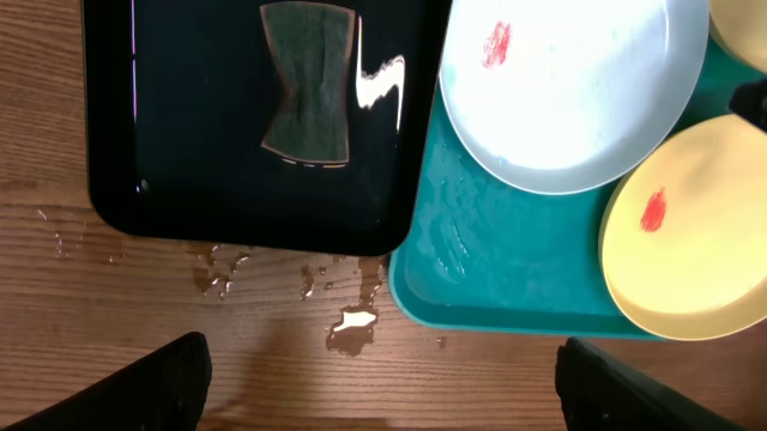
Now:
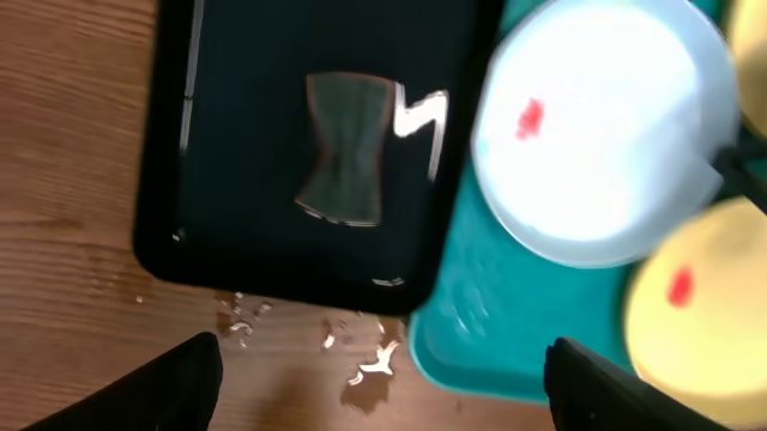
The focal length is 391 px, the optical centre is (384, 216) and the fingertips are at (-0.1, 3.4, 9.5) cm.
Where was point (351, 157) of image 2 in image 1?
[315, 93]
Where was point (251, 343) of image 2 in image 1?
[231, 295]
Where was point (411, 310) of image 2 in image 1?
[390, 252]
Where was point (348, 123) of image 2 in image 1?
[308, 56]
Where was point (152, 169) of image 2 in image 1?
[101, 117]
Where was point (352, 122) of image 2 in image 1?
[313, 55]
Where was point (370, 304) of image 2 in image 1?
[348, 248]
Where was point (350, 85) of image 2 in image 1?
[307, 13]
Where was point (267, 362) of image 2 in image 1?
[250, 313]
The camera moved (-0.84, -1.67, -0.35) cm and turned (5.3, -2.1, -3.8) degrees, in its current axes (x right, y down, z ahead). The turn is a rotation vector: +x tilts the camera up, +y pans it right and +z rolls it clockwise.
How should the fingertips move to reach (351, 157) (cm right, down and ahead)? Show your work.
Match in image 1: (315, 93)
Lens distortion: small
With the camera's turn undone = (315, 93) rotated by (-5.3, 2.1, 3.8) degrees = (338, 129)
Parallax in y = 129 - 157 = -28 px
Pixels from centre = 129 - 216 = -87 px
Depth = (focal length * move down - pixels from centre * move ahead) / parallax = (391 * (-1.67) - (-87) * (-0.35)) / (-28) = (-652.97 - 30.45) / (-28) = -683.42 / (-28) = 24.4 cm
Right of the camera = (x - centre x) * depth / focal length = (351 - 384) * 24.4 / 391 = -2.1 cm
Down from the camera = (y - centre y) * depth / focal length = (157 - 216) * 24.4 / 391 = -3.7 cm
Offset = (right, down, depth) - fingertips = (-2.1, -3.7, 24.4) - (-0.1, 3.4, 9.5) = (-2.0, -7.1, 14.9) cm
Between the fingers? no
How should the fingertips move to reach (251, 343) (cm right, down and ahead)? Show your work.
Match in image 1: (231, 295)
Lens distortion: small
With the camera's turn undone = (231, 295) rotated by (-5.3, 2.1, 3.8) degrees = (238, 322)
Parallax in y = 322 - 343 = -21 px
Pixels from centre = 322 - 216 = 106 px
Depth = (focal length * move down - pixels from centre * move ahead) / parallax = (391 * (-1.67) - 106 * (-0.35)) / (-21) = (-652.97 - (-37.1)) / (-21) = -615.87 / (-21) = 29.3 cm
Right of the camera ≈ -10.1 cm
Down from the camera ≈ 9.6 cm
Offset = (right, down, depth) - fingertips = (-10.1, 9.6, 29.3) - (-0.1, 3.4, 9.5) = (-10.0, 6.2, 19.8) cm
Between the fingers? no
